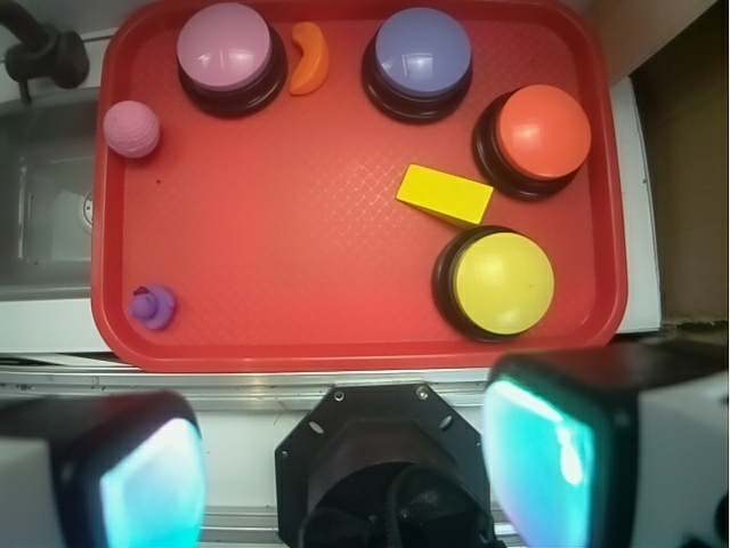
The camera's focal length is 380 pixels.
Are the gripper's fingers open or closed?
Open, spread wide apart

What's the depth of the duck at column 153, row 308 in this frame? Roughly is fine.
Roughly 27 cm from the viewpoint.

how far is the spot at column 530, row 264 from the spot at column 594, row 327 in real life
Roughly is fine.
My estimate is 8 cm.

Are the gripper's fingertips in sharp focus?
No, the fingertips look blurry.

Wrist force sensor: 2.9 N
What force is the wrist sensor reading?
The wrist force sensor reads 2.9 N.

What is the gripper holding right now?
The gripper isn't holding anything.

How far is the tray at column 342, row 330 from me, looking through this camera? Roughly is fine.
I'd estimate 29 cm.

